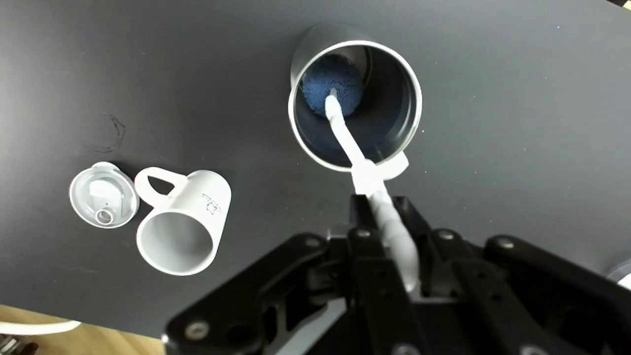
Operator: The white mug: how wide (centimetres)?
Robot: 8.6 cm
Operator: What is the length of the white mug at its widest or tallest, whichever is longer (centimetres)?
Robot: 12.6 cm
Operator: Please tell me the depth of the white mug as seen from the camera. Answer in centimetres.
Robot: 42.9 cm
